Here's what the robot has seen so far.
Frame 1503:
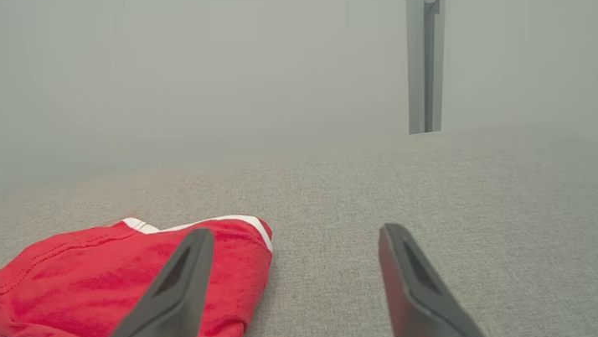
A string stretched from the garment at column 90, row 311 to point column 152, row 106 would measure 26 in.
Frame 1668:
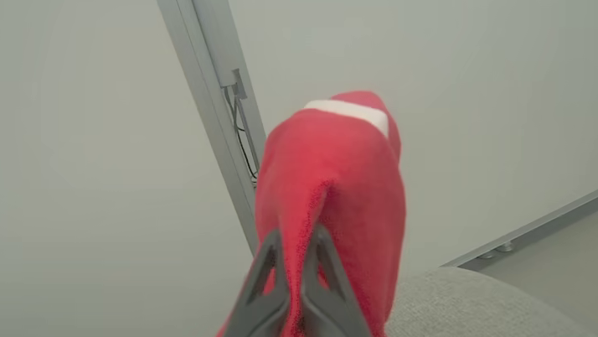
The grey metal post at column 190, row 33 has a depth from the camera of 18 in.
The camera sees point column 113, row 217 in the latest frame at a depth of 19 in.
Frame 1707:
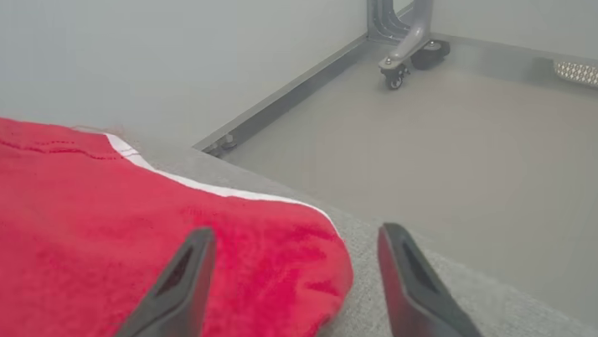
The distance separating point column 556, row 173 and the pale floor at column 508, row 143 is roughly 4 in.
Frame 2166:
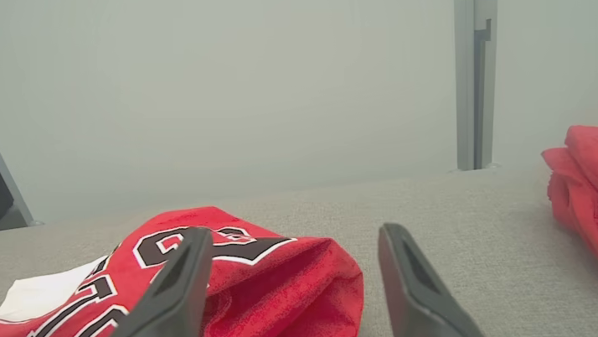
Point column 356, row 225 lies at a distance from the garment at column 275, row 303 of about 8 in.
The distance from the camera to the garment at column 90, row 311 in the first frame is 8 in.
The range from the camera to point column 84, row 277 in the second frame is 19 in.
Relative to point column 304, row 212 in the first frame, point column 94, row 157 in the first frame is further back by 20 in.
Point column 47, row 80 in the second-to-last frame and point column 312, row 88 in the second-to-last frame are 24 in apart.
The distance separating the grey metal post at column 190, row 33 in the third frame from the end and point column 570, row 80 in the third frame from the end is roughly 24 in.
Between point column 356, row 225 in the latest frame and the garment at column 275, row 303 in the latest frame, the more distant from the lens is point column 356, row 225 in the latest frame.
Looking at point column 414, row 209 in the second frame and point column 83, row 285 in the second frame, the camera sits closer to point column 83, row 285 in the second frame.
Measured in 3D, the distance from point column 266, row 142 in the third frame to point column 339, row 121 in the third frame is 7 in.
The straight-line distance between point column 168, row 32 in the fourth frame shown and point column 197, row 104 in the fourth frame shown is 5 in.
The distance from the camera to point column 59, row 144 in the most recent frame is 34 in.
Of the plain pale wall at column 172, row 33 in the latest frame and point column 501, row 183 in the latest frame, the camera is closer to point column 501, row 183 in the latest frame.
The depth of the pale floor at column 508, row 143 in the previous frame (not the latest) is 31 in.
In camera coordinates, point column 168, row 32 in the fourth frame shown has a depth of 30 in.
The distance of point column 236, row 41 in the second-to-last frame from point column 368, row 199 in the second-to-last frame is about 15 in.
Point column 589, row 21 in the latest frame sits 27 in from the camera.
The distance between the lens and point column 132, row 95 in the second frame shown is 18 in.
